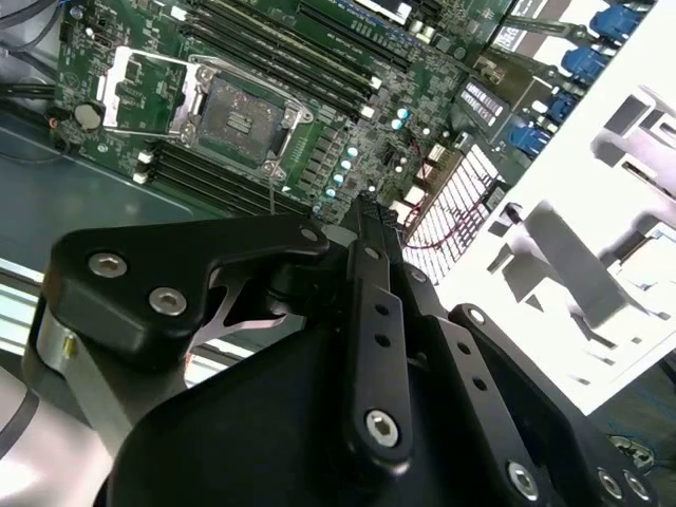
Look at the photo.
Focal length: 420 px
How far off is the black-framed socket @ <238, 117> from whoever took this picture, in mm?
335
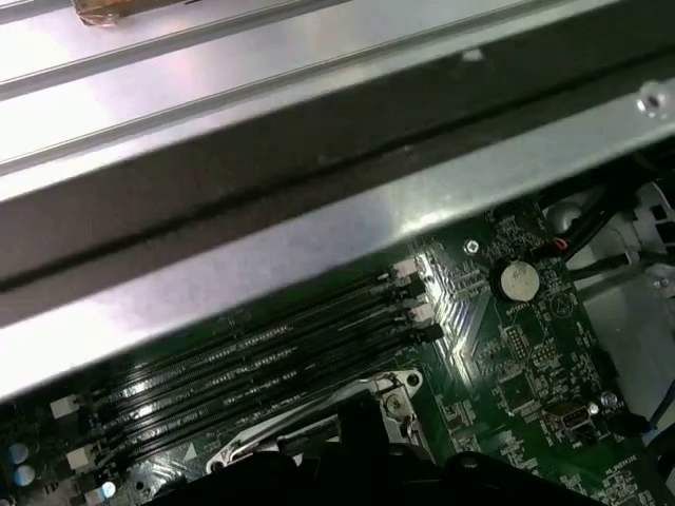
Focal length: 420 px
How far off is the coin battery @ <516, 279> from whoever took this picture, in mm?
200
